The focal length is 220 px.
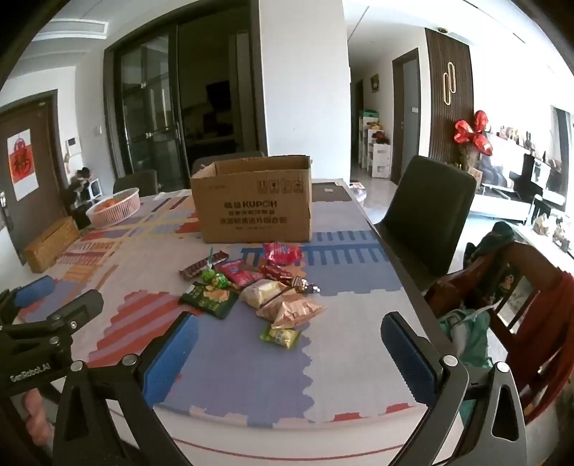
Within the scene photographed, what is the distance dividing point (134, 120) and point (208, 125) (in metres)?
0.773

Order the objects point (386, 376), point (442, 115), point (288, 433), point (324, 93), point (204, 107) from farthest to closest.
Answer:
1. point (442, 115)
2. point (204, 107)
3. point (324, 93)
4. point (386, 376)
5. point (288, 433)

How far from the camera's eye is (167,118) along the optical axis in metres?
1.433

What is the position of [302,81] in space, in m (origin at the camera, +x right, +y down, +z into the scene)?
(0.083, -1.126, 1.193)

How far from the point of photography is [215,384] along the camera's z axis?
8.00 inches

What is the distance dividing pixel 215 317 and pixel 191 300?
0.050 metres

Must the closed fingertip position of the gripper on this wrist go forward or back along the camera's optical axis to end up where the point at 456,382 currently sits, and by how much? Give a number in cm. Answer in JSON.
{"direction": "back", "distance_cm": 8.2}

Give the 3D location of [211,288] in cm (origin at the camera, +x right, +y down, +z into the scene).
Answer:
(-12.3, 6.6, 32.8)

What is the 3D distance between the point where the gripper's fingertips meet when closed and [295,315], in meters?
0.129

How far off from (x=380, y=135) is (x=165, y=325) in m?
3.992

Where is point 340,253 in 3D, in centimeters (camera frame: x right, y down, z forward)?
(9.4, 1.2, 41.0)

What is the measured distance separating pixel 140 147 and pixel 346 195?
78.08 inches

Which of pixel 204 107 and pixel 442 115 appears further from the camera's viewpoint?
pixel 442 115

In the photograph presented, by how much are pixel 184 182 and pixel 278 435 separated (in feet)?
6.593

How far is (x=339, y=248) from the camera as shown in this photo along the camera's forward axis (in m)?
0.423

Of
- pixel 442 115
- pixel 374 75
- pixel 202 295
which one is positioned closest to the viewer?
pixel 202 295

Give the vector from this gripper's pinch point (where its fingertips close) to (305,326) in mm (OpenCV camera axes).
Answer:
(18, 67, 146)

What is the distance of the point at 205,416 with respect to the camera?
167mm

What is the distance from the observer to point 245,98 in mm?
1402

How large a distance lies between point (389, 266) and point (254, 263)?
0.792 ft

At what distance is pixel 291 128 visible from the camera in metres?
1.388

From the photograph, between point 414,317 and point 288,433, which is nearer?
point 288,433

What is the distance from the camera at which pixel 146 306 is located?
305mm

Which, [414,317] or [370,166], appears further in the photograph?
[370,166]

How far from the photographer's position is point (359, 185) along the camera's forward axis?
2273mm

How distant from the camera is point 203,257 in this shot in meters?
0.422

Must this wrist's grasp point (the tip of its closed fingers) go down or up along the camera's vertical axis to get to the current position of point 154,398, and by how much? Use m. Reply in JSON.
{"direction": "down", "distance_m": 0.017}
